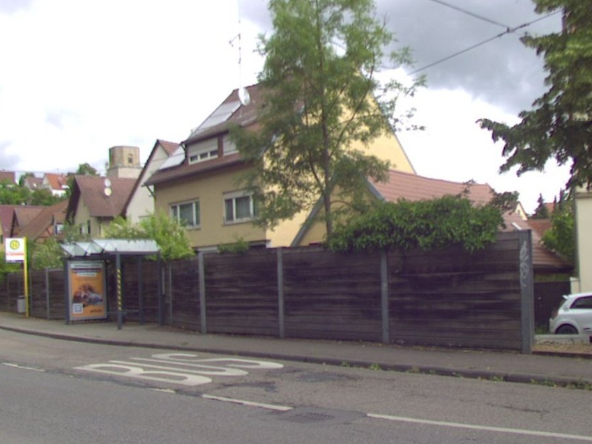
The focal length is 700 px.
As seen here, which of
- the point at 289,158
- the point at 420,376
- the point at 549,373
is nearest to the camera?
the point at 549,373

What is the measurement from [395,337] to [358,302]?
3.72 ft

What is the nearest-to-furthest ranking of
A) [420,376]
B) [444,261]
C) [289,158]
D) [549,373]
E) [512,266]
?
1. [549,373]
2. [420,376]
3. [512,266]
4. [444,261]
5. [289,158]

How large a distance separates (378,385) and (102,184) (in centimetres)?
5165

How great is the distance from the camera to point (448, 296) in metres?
12.8

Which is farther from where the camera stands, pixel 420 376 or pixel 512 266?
pixel 512 266

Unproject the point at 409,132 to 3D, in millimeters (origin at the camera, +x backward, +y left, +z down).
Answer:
(-15086, -2444, -1859)

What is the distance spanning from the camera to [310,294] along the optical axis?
15.3 m

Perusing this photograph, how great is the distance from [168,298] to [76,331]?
3.22m

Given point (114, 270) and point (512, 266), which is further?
point (114, 270)

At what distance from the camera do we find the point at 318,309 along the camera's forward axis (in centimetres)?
1510

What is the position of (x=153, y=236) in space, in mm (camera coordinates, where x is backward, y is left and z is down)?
(-23289, 4757, 489)

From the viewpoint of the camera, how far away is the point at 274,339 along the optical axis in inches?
629

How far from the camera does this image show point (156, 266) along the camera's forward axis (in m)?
22.7

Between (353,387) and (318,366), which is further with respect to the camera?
(318,366)

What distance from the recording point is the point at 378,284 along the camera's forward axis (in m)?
13.9

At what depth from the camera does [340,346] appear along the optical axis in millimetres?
13970

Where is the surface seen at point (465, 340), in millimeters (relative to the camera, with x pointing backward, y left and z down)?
(-12449, -3081, 2088)

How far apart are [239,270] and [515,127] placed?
282 inches

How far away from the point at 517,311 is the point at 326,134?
6103 millimetres

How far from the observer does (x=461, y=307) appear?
12.6 metres

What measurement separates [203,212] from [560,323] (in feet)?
62.1

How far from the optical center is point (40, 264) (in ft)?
102
